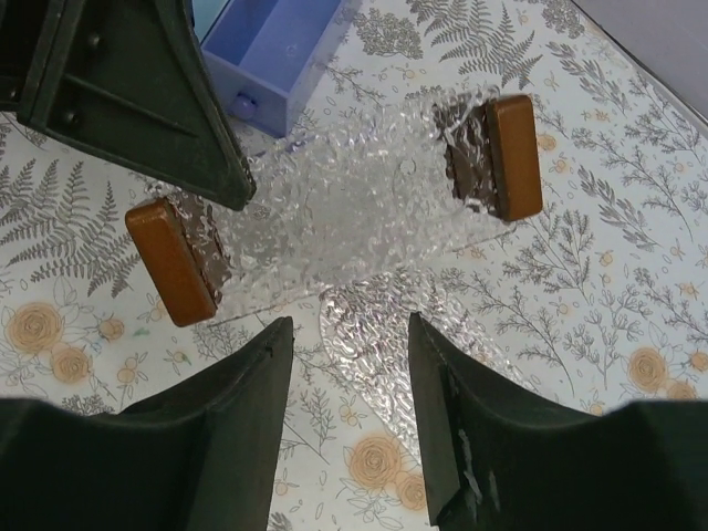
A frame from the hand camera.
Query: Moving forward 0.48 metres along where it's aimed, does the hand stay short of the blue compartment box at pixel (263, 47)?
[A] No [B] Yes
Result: [A] No
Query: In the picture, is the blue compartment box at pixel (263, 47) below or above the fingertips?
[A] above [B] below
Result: [A] above
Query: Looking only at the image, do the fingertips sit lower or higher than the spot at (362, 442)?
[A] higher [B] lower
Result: [A] higher
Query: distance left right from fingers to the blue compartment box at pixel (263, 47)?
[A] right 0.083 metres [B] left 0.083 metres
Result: [B] left 0.083 metres
